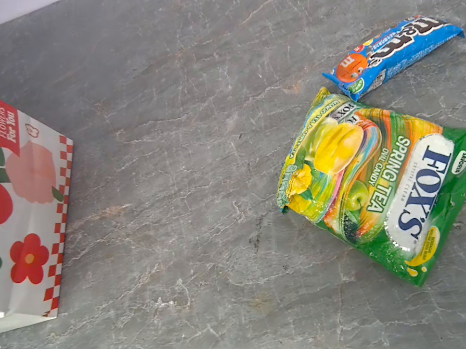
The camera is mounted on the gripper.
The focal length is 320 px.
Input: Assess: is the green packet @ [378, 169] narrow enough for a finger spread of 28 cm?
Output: yep
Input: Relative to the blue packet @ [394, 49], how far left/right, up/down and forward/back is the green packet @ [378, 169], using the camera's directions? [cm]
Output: left 2.5 / down 10.4 / back 3.4
